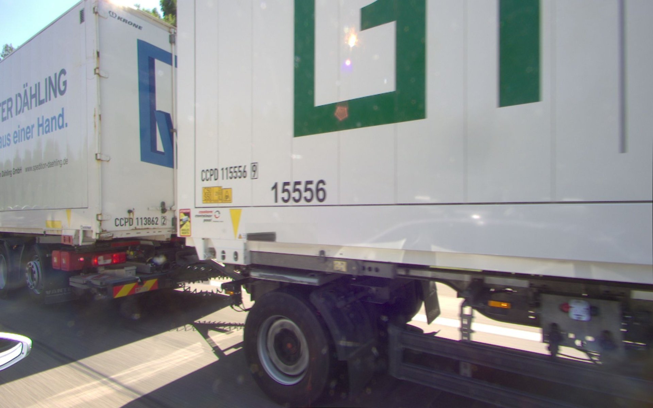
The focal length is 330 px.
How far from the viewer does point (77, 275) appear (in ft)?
15.1

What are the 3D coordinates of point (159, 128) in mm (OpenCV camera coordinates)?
(-2009, -940, 4008)

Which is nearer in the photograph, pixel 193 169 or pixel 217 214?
pixel 193 169

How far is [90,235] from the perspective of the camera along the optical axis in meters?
4.10

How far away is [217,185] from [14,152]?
3.64 m

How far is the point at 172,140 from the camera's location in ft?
13.6

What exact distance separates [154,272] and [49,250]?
7.01ft

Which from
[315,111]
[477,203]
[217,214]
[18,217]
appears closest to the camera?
[477,203]

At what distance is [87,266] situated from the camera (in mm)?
4170

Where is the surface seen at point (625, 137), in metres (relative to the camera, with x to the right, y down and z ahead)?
(1.35, -0.31, 1.51)

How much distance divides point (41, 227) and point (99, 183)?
78.3 inches

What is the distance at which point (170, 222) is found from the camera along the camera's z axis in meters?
4.09

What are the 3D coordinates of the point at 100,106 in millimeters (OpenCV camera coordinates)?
(-2679, -1174, 3946)

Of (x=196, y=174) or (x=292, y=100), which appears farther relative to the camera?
(x=196, y=174)

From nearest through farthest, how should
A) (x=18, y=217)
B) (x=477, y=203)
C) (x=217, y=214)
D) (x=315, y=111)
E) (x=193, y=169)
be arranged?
1. (x=477, y=203)
2. (x=315, y=111)
3. (x=193, y=169)
4. (x=217, y=214)
5. (x=18, y=217)

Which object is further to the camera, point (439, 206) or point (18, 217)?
point (18, 217)

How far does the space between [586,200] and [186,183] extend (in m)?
4.10

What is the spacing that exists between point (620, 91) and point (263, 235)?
2231 millimetres

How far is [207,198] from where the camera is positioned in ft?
15.1

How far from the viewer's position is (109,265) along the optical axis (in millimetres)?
4329

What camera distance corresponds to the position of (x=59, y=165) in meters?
4.51

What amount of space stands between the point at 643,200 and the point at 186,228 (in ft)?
14.1

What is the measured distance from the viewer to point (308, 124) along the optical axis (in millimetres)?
2401
